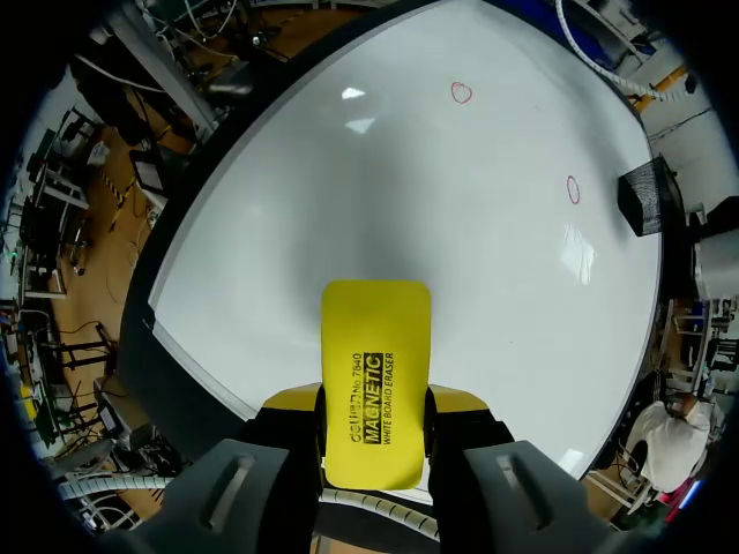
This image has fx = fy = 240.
Question: which is nearer, the eraser at x=373, y=382 or the red circles at x=462, y=92
Answer: I'd say the eraser.

Question: Can you see whether the surface at x=196, y=364 or the surface at x=522, y=104 is farther from the camera?
Answer: The surface at x=522, y=104, by depth.

Question: In this picture, how far from the camera is the surface at x=417, y=353 in centimetres?
Answer: The depth is 9cm.

Question: Estimate depth: the surface at x=303, y=89. Measure in centimetres.
Answer: Close to 19cm.

Question: Could you figure out which of the surface at x=355, y=330 and the surface at x=512, y=110 is farther away?
Answer: That's the surface at x=512, y=110.

Question: I'd like the distance from the camera to the surface at x=359, y=311. Measure in centimetres.
Answer: About 10cm from the camera.

